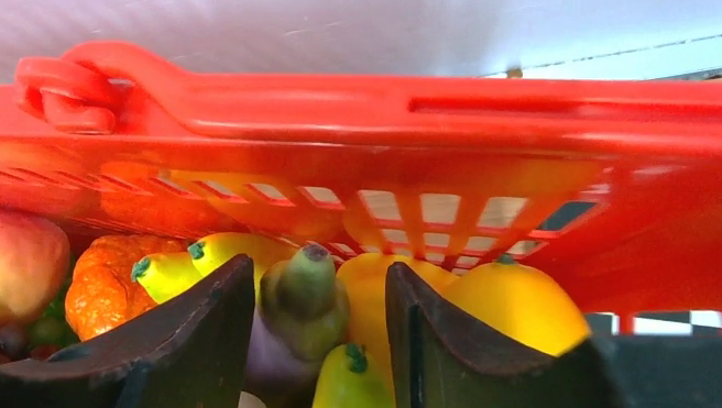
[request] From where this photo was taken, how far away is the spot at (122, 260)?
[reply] 25 cm
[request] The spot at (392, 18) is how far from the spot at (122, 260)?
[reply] 20 cm
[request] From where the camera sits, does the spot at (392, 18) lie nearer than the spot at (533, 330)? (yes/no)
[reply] No
